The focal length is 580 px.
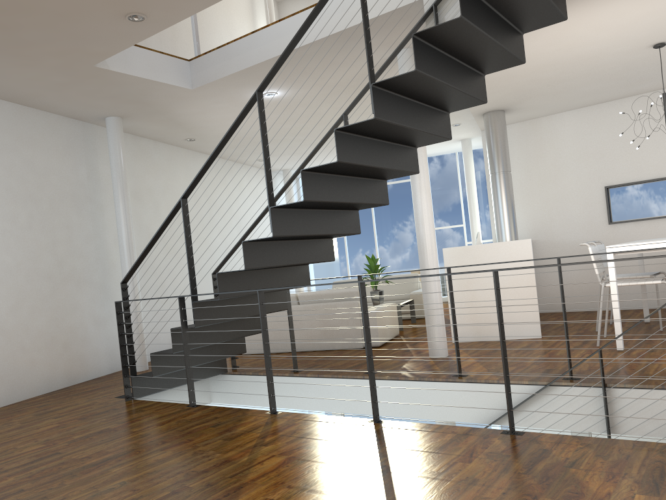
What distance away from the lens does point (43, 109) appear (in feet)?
16.3

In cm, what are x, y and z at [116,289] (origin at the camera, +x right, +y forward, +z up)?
(-213, 567, -24)

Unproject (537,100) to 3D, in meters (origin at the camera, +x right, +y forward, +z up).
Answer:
(2.02, 5.70, 1.62)

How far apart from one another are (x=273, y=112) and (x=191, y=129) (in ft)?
3.15

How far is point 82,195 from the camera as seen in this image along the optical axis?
5368 mm

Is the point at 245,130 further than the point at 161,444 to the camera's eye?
Yes

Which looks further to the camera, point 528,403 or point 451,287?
point 451,287

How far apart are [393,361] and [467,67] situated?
7.52ft

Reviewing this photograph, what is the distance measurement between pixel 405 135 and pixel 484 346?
7.29 feet

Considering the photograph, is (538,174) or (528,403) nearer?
(528,403)

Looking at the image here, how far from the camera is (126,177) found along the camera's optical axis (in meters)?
5.46

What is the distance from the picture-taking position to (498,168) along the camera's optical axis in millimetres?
5924

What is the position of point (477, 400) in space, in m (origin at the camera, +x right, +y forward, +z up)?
(0.89, 3.58, -0.84)

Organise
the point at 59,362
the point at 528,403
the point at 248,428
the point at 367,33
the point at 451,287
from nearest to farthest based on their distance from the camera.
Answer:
the point at 367,33 < the point at 248,428 < the point at 528,403 < the point at 451,287 < the point at 59,362

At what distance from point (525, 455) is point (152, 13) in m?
3.12

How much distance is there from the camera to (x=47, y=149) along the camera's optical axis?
503cm

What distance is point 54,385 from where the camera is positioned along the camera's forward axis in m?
4.85

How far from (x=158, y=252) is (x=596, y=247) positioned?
4388 mm

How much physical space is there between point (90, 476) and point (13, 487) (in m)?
0.31

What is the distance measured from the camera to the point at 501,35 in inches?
117

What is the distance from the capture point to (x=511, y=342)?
4.80 m

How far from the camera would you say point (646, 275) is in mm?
4697

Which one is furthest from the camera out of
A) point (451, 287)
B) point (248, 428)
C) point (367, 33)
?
point (451, 287)
